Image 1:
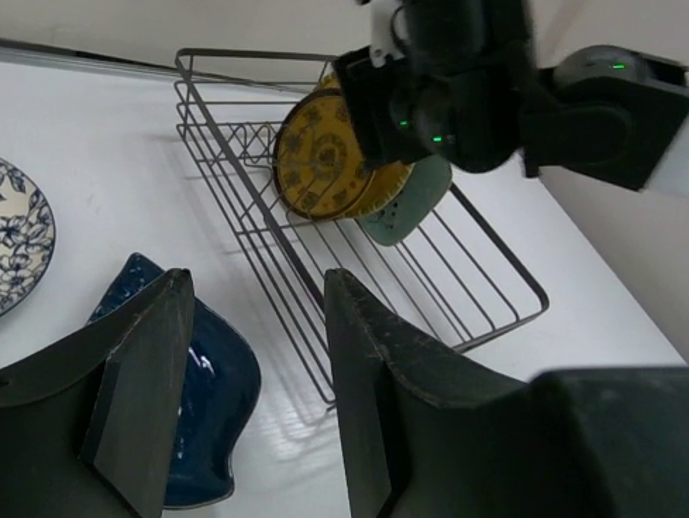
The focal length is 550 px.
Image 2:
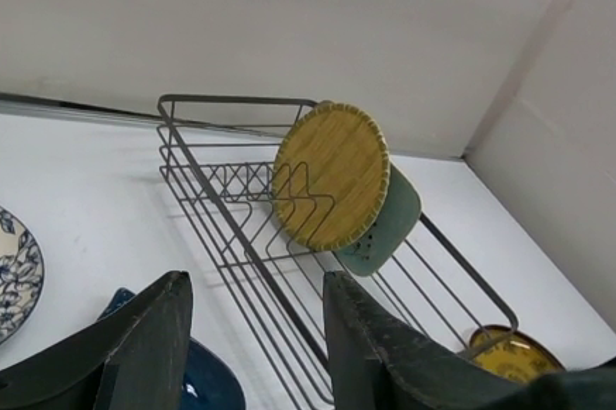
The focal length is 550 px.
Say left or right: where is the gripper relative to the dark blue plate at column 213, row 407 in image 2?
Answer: Right.
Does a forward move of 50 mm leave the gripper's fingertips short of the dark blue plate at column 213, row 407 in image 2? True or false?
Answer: True.
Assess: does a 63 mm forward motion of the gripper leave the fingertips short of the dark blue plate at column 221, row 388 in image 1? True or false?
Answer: True.
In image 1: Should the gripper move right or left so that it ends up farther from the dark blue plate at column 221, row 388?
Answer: Right.
